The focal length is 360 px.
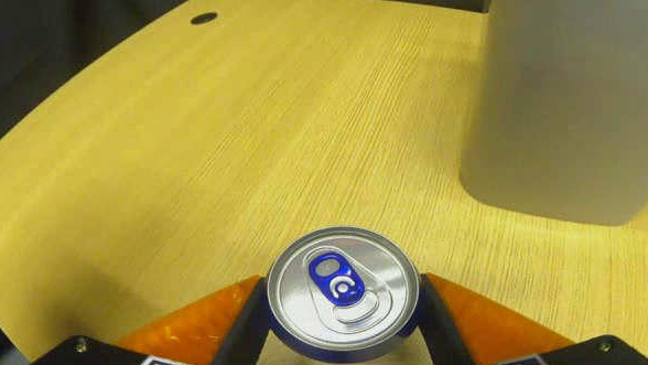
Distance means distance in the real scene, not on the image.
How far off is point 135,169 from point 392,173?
0.880 ft

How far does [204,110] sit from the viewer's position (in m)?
0.39

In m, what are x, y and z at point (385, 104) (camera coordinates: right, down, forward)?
(0.067, -0.096, 0.368)

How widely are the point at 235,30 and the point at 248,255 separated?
0.43 meters

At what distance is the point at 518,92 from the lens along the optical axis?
0.18 m

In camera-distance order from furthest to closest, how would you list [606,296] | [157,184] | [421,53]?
[421,53]
[157,184]
[606,296]

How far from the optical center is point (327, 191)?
0.999 ft

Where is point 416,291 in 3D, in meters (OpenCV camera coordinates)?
(0.037, 0.052, 0.134)

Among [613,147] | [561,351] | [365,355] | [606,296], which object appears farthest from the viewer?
[606,296]

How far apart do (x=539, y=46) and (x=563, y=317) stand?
216mm

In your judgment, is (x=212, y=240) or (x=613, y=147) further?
(x=212, y=240)

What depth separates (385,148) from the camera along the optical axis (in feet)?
1.08

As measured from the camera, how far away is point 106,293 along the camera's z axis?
254 mm

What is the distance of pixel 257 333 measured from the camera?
0.423 ft

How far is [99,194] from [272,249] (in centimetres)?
21.2

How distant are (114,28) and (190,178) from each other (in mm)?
665

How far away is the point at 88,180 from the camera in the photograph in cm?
33.8

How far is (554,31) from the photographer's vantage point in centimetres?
13.5

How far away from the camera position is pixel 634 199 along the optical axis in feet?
0.66

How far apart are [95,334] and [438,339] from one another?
0.918 feet

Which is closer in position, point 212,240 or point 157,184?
point 212,240

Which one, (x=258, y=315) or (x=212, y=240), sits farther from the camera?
(x=212, y=240)

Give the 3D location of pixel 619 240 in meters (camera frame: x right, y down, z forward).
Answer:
(0.256, 0.071, 0.224)
